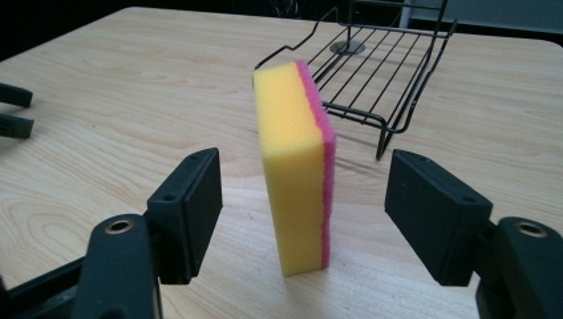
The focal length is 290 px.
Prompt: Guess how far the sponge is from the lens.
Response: Approximately 114 millimetres.

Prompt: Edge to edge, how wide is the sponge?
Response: Somewhere near 28 millimetres.

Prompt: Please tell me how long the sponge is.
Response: Best guess, 124 millimetres.

